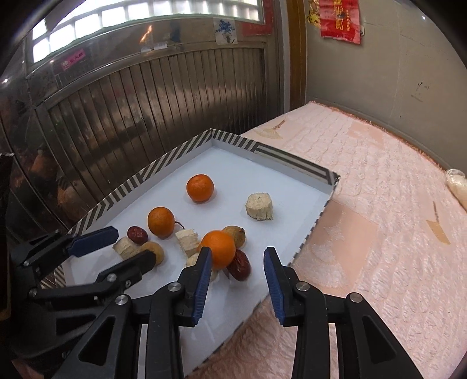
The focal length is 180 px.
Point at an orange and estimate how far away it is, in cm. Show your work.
Position in the image: (200, 187)
Edges: (192, 177), (208, 199)
Apparent span = sqrt((208 - 192)^2 + (199 - 177)^2) = 27 px
Actual span: about 3.3 cm
Depth = focal length * actual span / apparent span = 180 * 3.3 / 27 = 22.0 cm
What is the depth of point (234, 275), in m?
0.147
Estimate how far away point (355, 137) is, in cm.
32.5
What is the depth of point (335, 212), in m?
0.195
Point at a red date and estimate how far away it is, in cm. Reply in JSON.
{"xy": [135, 233], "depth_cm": 17.7}
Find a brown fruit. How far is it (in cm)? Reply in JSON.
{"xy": [239, 267], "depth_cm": 14.5}
